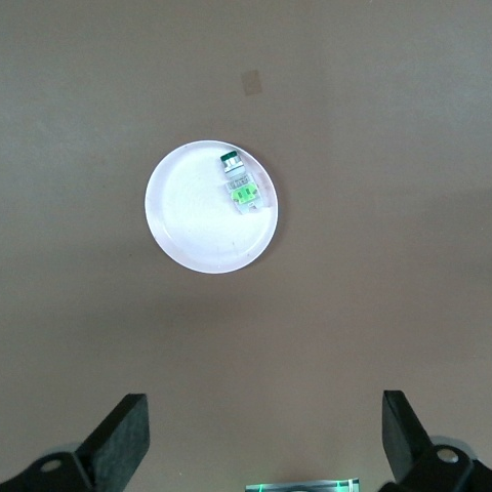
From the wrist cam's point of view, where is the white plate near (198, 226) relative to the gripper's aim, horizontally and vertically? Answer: 5 in left, 2 in up
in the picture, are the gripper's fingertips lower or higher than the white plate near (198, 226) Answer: lower
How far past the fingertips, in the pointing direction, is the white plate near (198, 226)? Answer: 16 in
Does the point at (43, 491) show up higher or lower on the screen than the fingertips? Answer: lower
